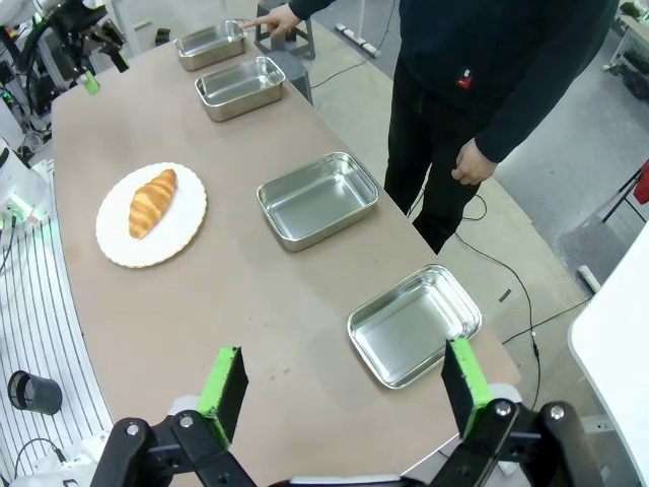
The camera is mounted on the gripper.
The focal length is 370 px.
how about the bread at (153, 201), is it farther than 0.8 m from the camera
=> no
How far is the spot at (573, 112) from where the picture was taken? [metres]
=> 2.221 m
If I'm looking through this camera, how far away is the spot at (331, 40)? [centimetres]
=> 243.7 cm
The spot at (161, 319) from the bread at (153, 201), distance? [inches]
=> 8.2 in
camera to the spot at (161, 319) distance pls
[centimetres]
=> 54.7 cm
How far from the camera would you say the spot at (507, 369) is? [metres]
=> 0.520 m
